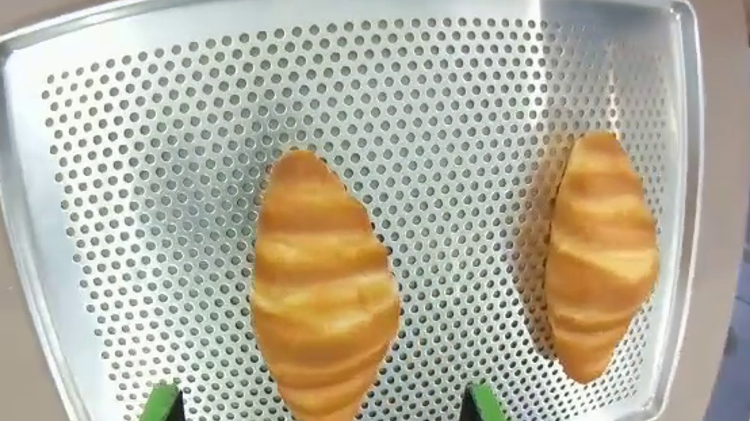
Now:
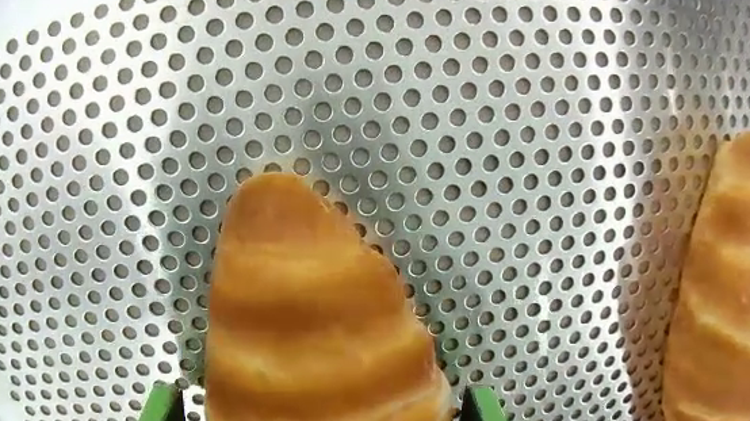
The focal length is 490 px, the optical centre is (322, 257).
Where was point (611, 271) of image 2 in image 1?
[498, 219]
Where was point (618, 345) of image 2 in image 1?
[508, 271]
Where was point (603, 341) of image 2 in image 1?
[496, 267]
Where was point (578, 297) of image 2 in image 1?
[477, 235]
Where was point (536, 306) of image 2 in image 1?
[449, 240]
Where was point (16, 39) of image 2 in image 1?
[130, 56]
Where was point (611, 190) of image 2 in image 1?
[495, 168]
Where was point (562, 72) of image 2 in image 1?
[465, 98]
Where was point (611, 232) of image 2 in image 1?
[496, 194]
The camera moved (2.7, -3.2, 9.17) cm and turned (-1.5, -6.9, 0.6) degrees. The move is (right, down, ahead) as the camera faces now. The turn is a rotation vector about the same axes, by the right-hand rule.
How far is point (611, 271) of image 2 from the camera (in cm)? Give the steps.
In image 1: (498, 219)
Lens distortion: too large to triangulate
Depth ≈ 14.4 cm
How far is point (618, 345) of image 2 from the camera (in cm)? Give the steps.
In image 1: (508, 271)
Lens distortion: too large to triangulate
Depth ≈ 15.4 cm
